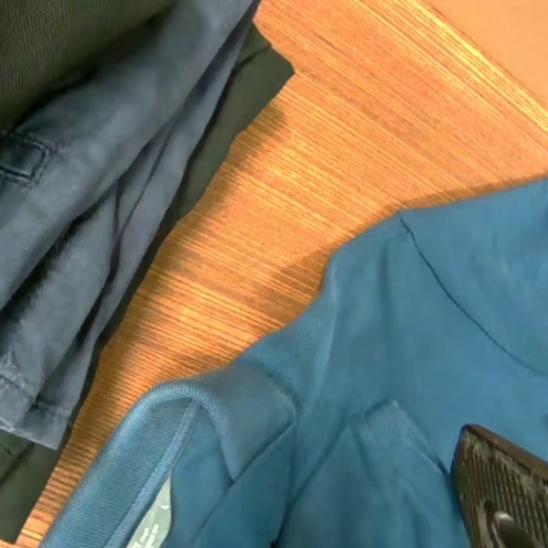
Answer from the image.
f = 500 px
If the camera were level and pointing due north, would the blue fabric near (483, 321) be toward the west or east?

east

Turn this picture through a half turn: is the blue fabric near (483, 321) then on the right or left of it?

left

